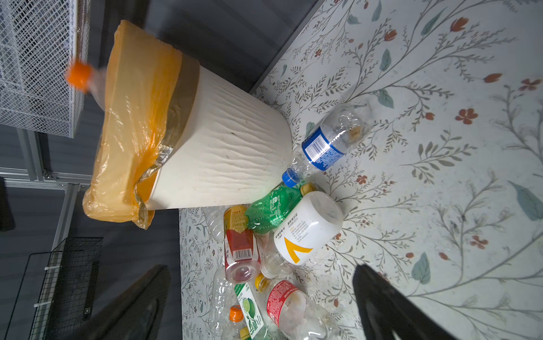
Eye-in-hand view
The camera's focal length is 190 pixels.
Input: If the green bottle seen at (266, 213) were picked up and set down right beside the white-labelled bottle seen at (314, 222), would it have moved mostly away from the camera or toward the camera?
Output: toward the camera
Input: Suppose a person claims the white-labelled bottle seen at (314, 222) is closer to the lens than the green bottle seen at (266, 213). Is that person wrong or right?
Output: right
